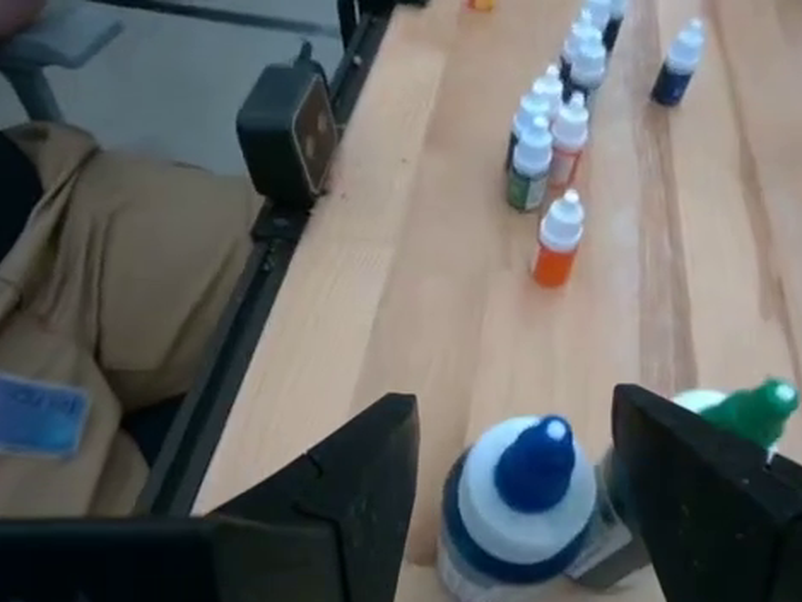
Query: jaws right of the green-tipped bottle at pixel 753,413? True or false?
Result: false
Query: In the camera's frame, what displacement brings the blue-capped bottle at pixel 520,489 to where the green-tipped bottle at pixel 753,413 is? Give left/right, up/down and forward/back. Roughly is fine.
Result: right by 4 cm, up by 1 cm, back by 0 cm
